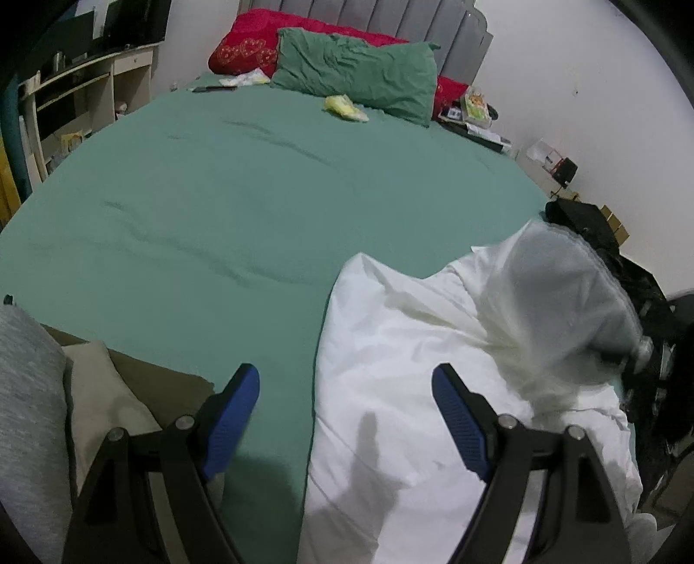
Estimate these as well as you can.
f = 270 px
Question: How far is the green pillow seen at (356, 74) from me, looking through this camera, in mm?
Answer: Approximately 681 mm.

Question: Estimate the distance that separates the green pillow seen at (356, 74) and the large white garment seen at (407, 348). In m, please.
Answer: Approximately 0.934 m.

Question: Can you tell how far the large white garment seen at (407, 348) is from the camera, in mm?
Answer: Approximately 213 mm.

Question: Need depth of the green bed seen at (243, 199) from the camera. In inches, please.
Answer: Approximately 11.2 in.

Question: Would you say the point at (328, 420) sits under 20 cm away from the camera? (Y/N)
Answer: Y.

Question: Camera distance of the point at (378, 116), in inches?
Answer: Approximately 27.0 in.

